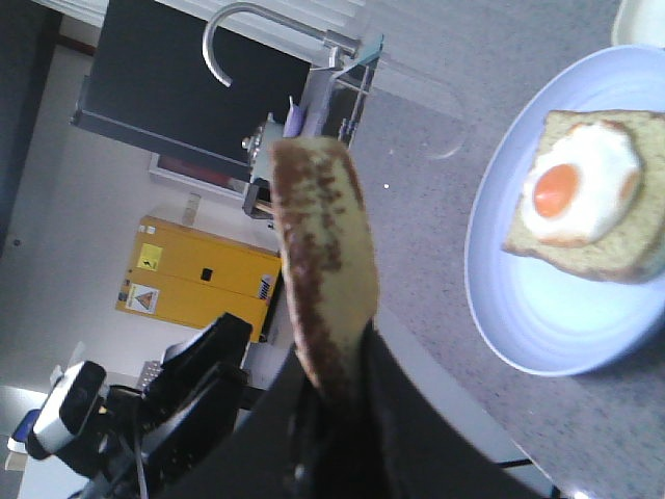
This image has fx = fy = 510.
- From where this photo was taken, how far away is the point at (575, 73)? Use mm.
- It's roughly 370 mm from the lens.
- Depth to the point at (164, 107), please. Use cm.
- Roughly 202.0 cm.
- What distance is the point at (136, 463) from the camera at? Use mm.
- Roughly 371 mm from the viewpoint.
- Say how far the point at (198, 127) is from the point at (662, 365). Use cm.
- I'd say 196.3 cm.
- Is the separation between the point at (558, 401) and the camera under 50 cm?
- yes
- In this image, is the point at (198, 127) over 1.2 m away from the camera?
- yes
